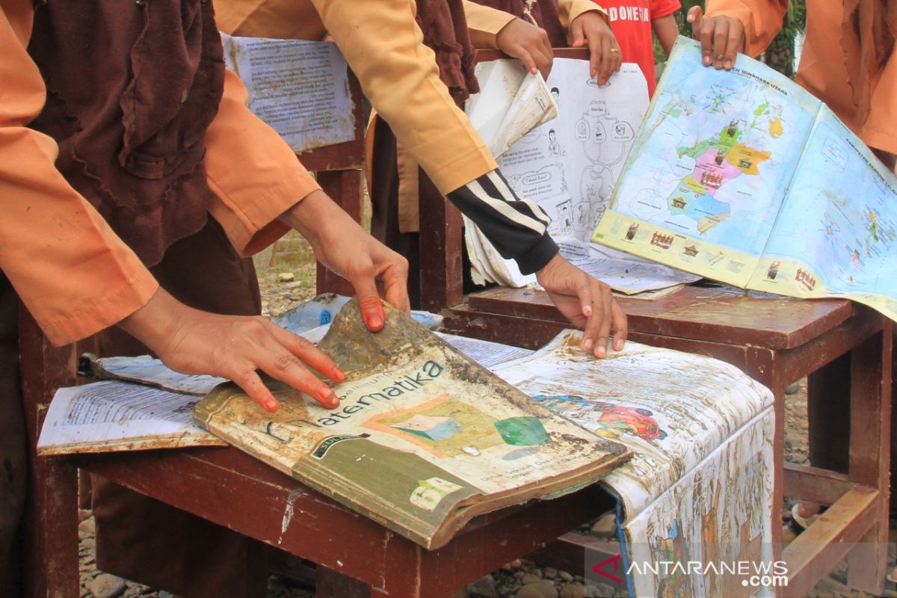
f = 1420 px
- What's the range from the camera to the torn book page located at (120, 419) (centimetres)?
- Approximately 88.4 cm.
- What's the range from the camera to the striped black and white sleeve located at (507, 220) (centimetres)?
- Approximately 105.4 cm.
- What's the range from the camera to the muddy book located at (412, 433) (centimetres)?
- Approximately 84.1 cm.
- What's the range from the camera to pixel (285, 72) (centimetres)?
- Approximately 114.5 cm.
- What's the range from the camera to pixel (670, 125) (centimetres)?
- Approximately 134.0 cm.
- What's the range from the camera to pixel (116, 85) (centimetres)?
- Approximately 88.5 cm.
